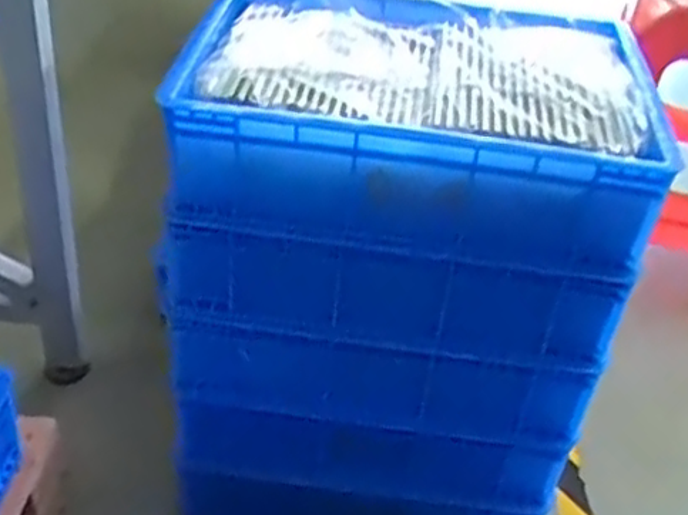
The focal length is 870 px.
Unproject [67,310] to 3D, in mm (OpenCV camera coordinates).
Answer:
(-343, 66, 1085)

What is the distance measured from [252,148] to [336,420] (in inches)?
11.98

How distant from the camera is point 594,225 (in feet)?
2.35

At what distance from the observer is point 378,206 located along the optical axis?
2.404 feet

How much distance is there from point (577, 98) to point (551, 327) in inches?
8.67

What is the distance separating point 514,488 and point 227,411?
0.31 metres

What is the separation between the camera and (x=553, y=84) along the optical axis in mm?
841

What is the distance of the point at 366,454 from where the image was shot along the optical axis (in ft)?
2.92

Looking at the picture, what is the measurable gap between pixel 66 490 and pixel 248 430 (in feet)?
0.93

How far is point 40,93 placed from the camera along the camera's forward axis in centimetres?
91.3

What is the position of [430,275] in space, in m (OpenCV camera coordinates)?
(0.076, 0.016, 0.759)

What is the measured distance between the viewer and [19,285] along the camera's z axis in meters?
1.08

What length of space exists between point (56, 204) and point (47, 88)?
0.15 m

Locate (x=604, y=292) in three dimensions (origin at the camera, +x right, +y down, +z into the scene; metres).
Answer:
(0.226, 0.030, 0.748)

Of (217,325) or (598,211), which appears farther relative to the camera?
(217,325)

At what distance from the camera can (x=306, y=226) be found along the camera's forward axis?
2.438ft

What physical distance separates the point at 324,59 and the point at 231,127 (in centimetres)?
17.5

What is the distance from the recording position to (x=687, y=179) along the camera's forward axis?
71.96 inches

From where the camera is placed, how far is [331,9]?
901mm

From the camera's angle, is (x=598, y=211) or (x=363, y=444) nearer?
(x=598, y=211)
